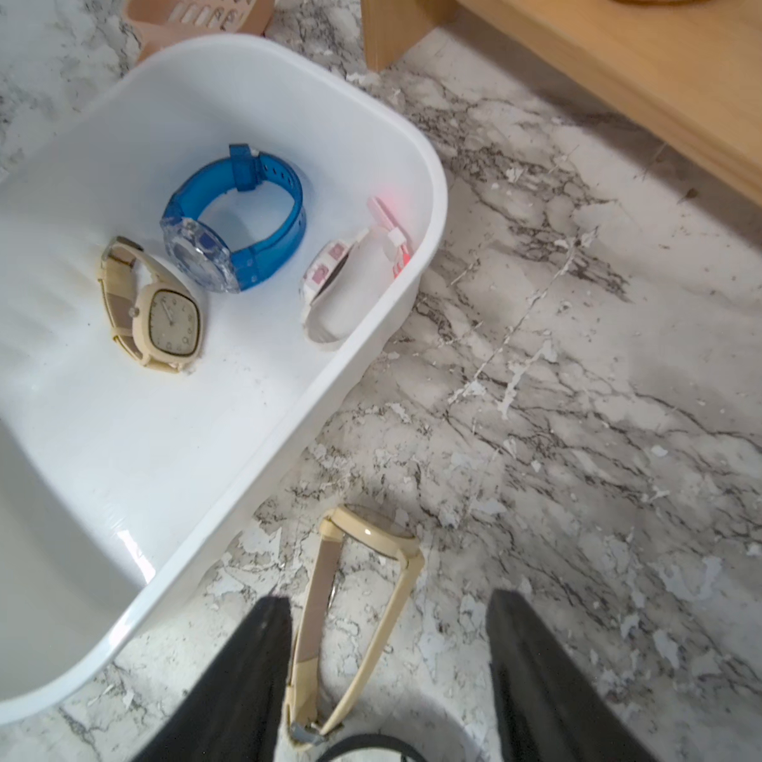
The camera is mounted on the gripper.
**How close are the fingertips to the blue watch @ <218, 268>, distance-wise, in cm? Return JSON.**
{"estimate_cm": 16.3}

**Relative to my fingertips, how far to the side is the beige strap @ <341, 522>, in cm? Return JSON. Positive means right.**
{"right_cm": -1.4}

**What lateral offset separates the beige round-faced watch @ <155, 319> from the gripper's fingertips, in cm? Return JSON. Count right as positive.**
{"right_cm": -10.2}

**Find how much the beige round-faced watch @ <155, 319> is above or below the end effector axis, per the wrist camera. [cm] Return JSON. Count up as positive.**
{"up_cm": 2.4}

**Going 7 centimetres along the direction the fingers point: short of the beige round-faced watch @ <155, 319> still? Return JSON.**
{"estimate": true}

